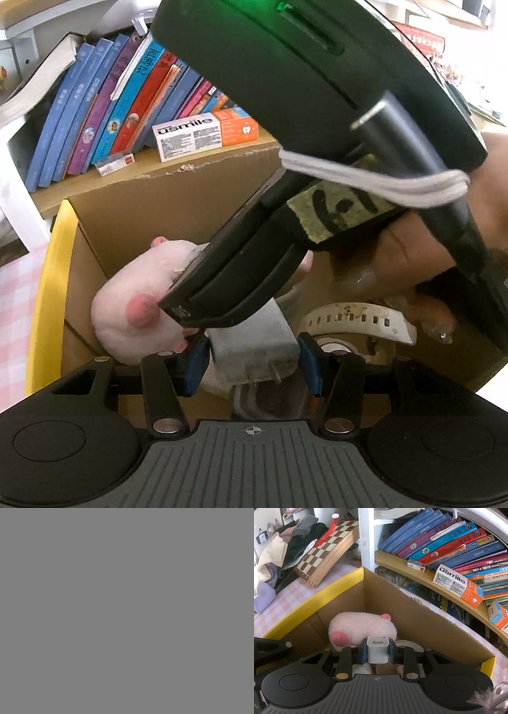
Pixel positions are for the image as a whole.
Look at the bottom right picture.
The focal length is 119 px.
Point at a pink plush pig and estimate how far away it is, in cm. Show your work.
Pixel: (362, 628)
Edge pixels: (328, 634), (392, 622)
Size in pixels = sqrt((392 - 328)**2 + (634 - 622)**2) = 65 px
Actual size ~ 9.6 cm
Depth = focal length * actual size / size in pixels = 119 * 9.6 / 65 = 17.6 cm
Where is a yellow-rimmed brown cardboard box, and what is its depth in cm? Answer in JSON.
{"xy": [412, 609], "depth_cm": 15.3}
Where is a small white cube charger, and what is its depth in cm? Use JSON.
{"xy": [377, 651], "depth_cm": 12.5}
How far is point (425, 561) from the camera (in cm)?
30.9
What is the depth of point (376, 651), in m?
0.12
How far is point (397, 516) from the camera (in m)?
0.23
